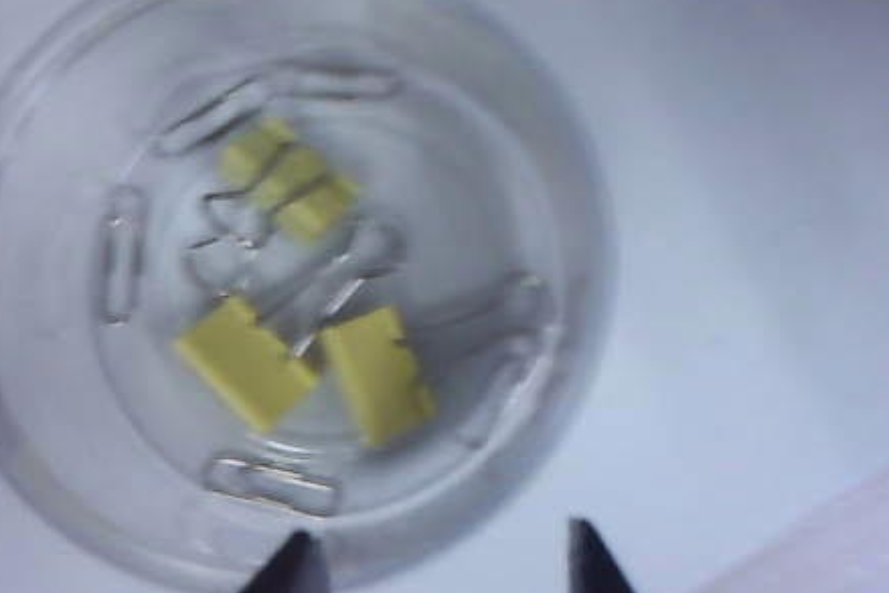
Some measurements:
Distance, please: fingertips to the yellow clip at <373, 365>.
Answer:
I estimate 9.9 centimeters.
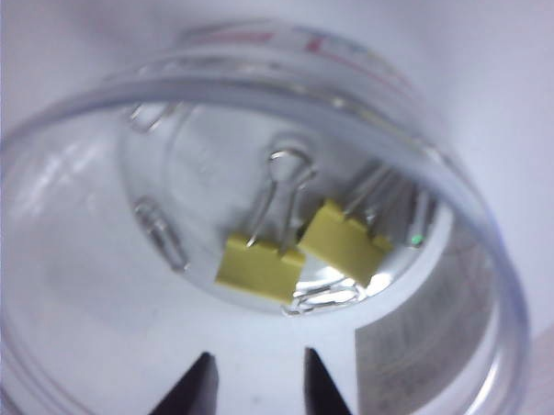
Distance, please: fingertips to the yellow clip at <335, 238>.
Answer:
I estimate 4.1 centimeters.
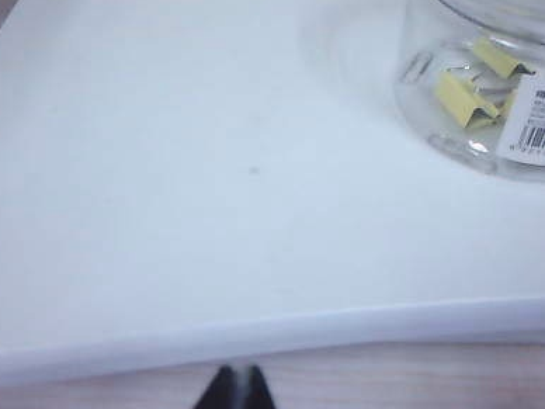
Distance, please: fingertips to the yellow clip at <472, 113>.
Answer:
I estimate 16.0 centimeters.
